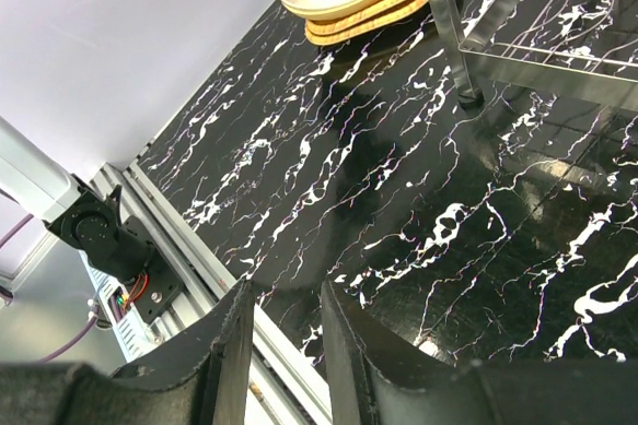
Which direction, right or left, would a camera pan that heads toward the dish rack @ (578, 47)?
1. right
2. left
1. right
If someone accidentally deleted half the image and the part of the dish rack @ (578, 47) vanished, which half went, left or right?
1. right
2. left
1. right
